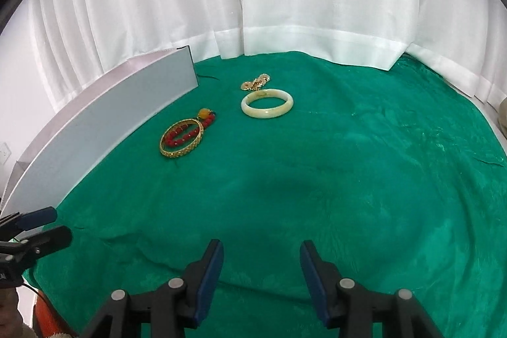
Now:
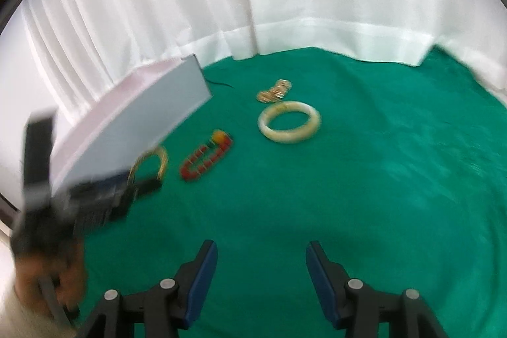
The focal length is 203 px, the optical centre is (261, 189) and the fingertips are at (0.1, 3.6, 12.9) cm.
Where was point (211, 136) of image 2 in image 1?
[197, 113]
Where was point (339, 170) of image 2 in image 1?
[310, 138]
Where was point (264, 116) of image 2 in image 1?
[246, 98]
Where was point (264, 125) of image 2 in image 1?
[245, 105]
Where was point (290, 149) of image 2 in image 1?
[266, 123]
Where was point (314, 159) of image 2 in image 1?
[288, 130]
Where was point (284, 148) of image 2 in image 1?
[261, 122]
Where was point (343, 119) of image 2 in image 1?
[315, 103]
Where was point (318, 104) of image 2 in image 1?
[294, 92]
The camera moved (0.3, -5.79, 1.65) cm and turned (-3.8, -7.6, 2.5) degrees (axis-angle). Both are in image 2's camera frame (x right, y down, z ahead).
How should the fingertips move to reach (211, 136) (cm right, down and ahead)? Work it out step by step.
In image 1: (197, 113)
Lens distortion: too large to triangulate
Estimated depth ≈ 28.1 cm
Right of the camera ≈ -7.2 cm
Down from the camera ≈ -7.7 cm
From the fingertips = (right, down, depth) - fingertips = (-7.2, -7.7, 28.1) - (0.1, 3.6, 12.9) = (-7.3, -11.3, 15.2) cm
If I closed now, would that point be between the fingertips? no
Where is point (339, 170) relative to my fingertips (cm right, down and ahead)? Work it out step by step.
In image 1: (310, 138)
Lens distortion: small
With the camera's turn undone = (310, 138) rotated by (3.8, 7.6, -2.5) degrees = (338, 118)
Disparity in y = 118 - 170 = -52 px
Pixels from centre = 118 - 189 = -71 px
Depth = (focal length * move down - pixels from centre * move ahead) / disparity = (203 * (-5.79) - (-71) * 1.65) / (-52) = (-1175.37 - (-117.15)) / (-52) = -1058.22 / (-52) = 20.4 cm
Right of the camera ≈ 8.4 cm
Down from the camera ≈ -2.0 cm
From the fingertips = (right, down, depth) - fingertips = (8.4, -2.0, 20.4) - (0.1, 3.6, 12.9) = (8.3, -5.6, 7.5) cm
If I closed now, would that point be between the fingertips? no
